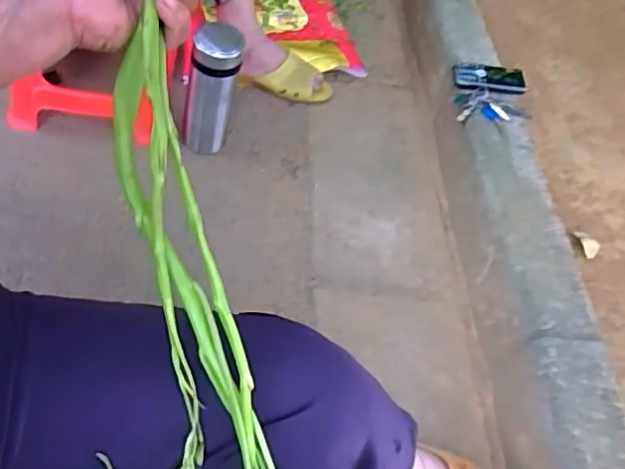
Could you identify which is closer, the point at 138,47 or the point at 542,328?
the point at 138,47

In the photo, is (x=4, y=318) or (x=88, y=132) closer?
(x=4, y=318)

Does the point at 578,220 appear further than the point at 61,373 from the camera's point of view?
Yes

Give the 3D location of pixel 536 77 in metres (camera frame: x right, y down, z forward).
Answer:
(0.433, -0.316, 1.242)

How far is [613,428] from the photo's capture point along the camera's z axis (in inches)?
30.58

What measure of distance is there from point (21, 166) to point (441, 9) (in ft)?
2.86

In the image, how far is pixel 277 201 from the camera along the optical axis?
1011 millimetres

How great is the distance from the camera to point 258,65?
113.0 cm

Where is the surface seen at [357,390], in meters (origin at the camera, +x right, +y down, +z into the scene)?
(0.030, 0.114, 0.458)

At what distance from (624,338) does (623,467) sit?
9.32 inches

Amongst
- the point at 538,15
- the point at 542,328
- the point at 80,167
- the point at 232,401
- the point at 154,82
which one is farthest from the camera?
the point at 538,15

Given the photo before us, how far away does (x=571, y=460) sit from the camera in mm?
755

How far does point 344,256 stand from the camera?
98.2cm

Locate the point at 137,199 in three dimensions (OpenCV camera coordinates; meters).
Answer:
(-0.105, -0.021, 0.341)

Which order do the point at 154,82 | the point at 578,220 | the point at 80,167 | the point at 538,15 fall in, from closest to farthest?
the point at 154,82 < the point at 80,167 < the point at 578,220 < the point at 538,15

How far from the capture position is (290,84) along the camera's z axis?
1151 millimetres

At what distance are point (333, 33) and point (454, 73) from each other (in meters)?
0.32

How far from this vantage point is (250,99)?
113.1 cm

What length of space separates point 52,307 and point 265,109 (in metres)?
0.79

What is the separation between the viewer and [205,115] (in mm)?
981

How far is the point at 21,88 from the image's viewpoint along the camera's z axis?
915mm

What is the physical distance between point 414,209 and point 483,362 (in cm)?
28.1

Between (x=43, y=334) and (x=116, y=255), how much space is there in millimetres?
492
